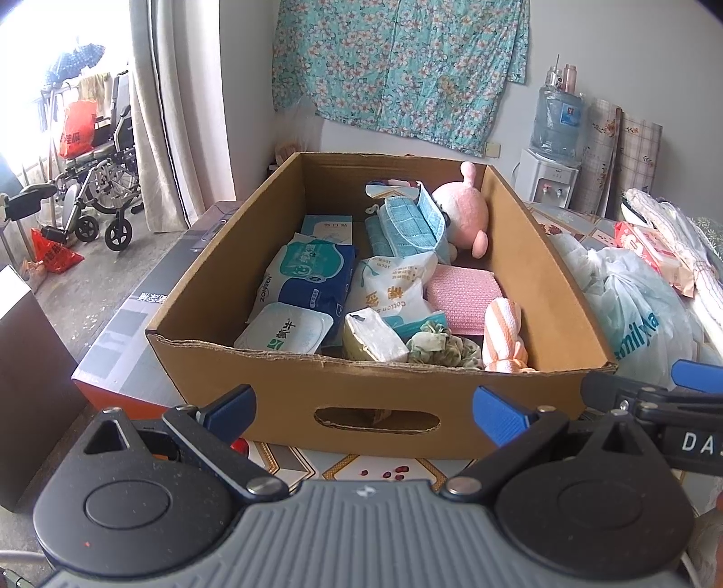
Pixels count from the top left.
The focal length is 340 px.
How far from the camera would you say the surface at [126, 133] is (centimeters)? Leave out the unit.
116.0
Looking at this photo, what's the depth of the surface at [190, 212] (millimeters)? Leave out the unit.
1430
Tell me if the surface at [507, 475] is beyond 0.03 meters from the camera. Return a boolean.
true
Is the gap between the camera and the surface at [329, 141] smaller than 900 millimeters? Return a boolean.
false
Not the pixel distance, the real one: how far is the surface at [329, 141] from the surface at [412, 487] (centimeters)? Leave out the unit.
201.1
